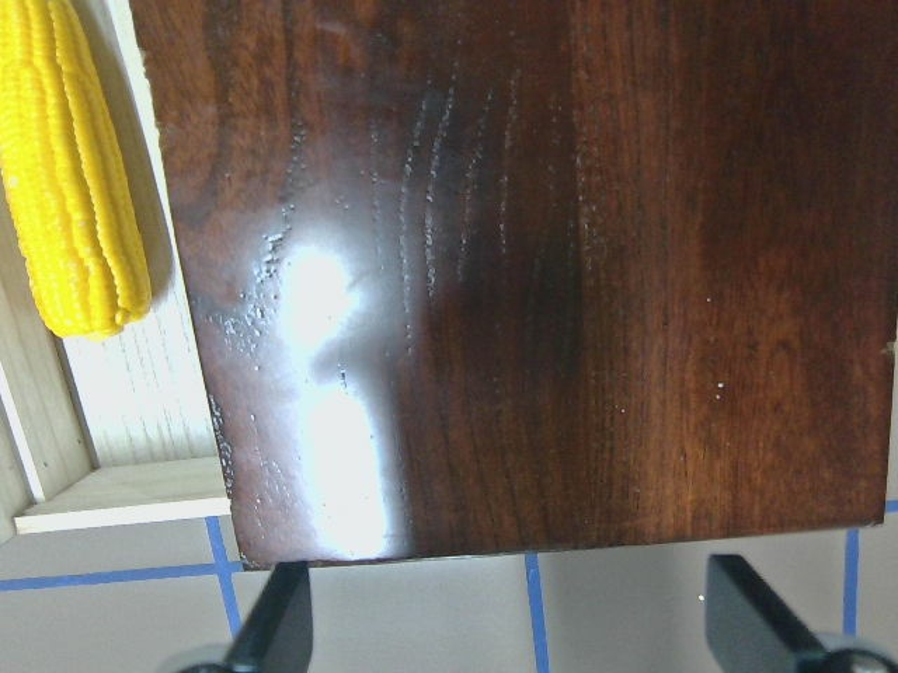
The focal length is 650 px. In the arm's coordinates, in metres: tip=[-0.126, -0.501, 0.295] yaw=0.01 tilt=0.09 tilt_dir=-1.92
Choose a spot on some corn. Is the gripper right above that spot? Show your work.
Corn: at (70, 182)
Going straight down, the gripper lands at: (493, 438)
Error right in the picture ≈ -0.179 m
Error up in the picture ≈ 0.104 m
Picture right, in the arm's axes = (cos(yaw), sin(yaw)) = (cos(0.01), sin(0.01)) = (1.000, 0.010)
Picture up, in the arm's axes = (-sin(yaw), cos(yaw)) = (-0.010, 1.000)
Move = error right × picture right + error up × picture up = -0.179 × (1.000, 0.010) + 0.104 × (-0.010, 1.000) = (-0.180, 0.102) m
New position = tip + move = (-0.126, -0.501) + (-0.180, 0.102) = (-0.306, -0.399) m
Length of the move = √((-0.180)² + 0.102²) = 0.207 m
Lined up (within 0.02 m)? 0.207 ≥ 0.02, so no
